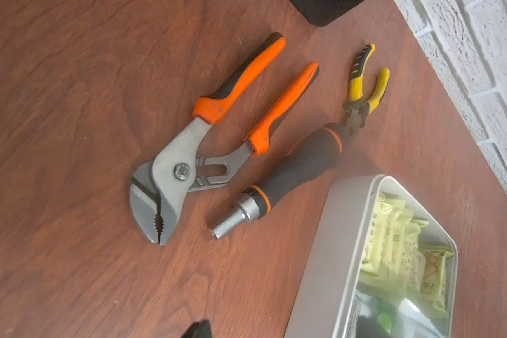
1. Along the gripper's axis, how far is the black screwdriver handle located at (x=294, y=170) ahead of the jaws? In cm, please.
roughly 13.3 cm
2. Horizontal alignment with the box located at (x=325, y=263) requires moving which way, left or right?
right
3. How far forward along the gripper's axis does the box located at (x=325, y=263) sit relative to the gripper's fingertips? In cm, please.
roughly 11.3 cm
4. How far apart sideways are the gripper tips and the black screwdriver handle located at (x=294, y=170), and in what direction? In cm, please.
0.6 cm to the right
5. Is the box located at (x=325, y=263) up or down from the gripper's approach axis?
down
